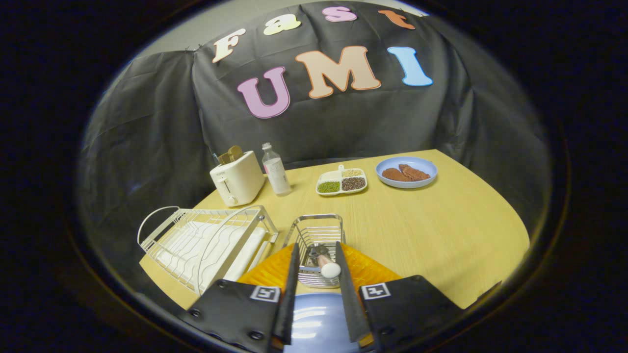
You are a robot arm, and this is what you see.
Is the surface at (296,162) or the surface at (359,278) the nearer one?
surface at (359,278)
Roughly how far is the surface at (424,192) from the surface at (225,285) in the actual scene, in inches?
17.7
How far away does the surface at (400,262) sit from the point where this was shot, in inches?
8.3
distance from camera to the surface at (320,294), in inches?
6.9
